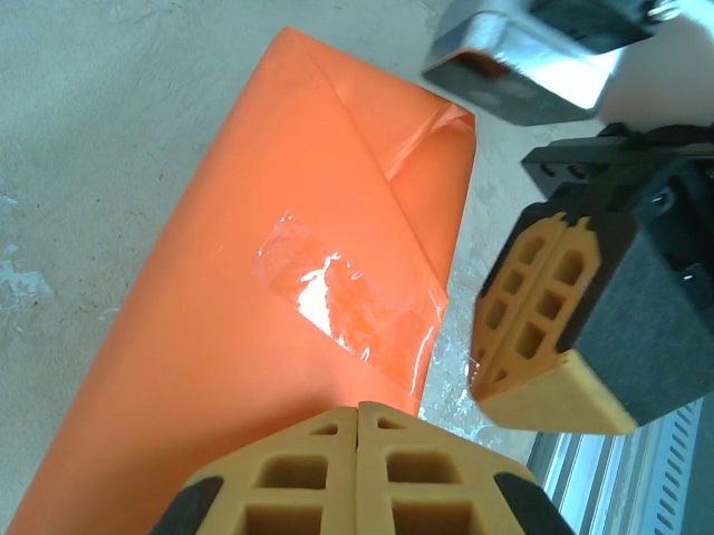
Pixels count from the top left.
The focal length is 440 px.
| TCP move to the bright orange paper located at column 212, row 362 (L/R, U/D, F/B) | 2.8 centimetres to the left, 1.7 centimetres up, 0.2 centimetres back |
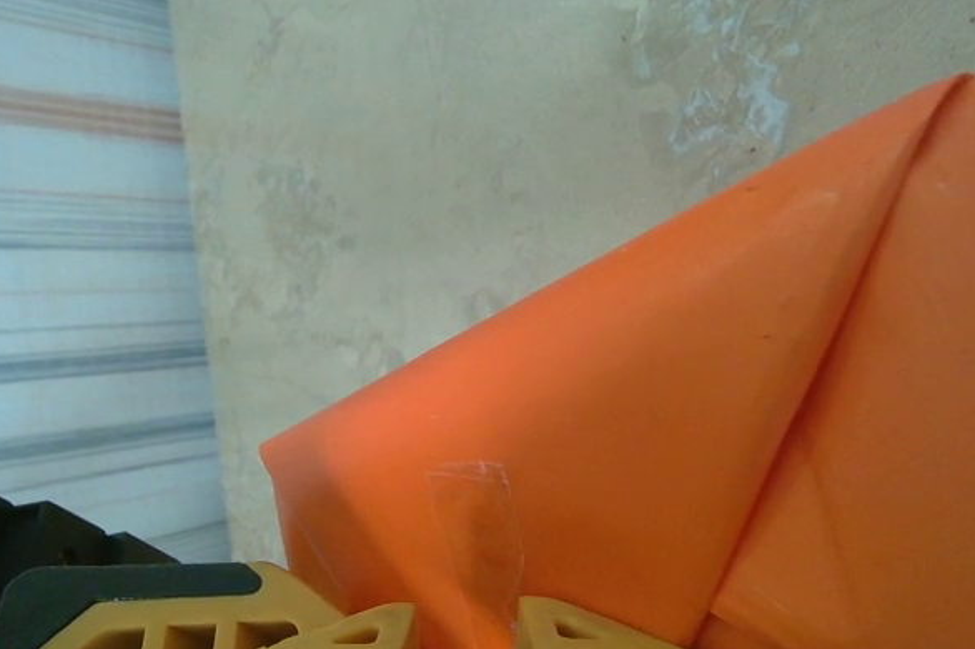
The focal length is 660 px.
| TCP move to the bright orange paper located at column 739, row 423 (L/R, U/D, F/B) | 2.8 centimetres to the right, 3.9 centimetres up, 0.8 centimetres back |
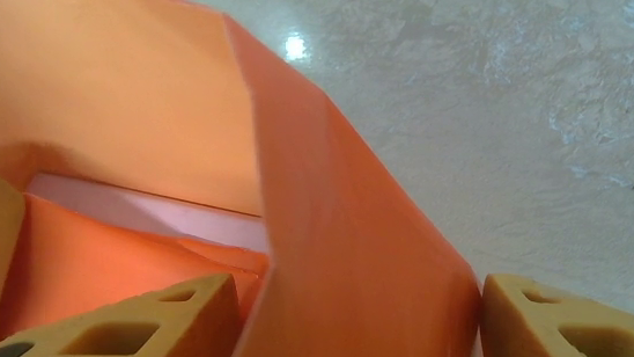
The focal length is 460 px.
| TCP move to the bright orange paper located at column 132, row 87 (L/R, U/D, F/B) | 5.1 centimetres to the left, 3.6 centimetres up, 2.4 centimetres forward |
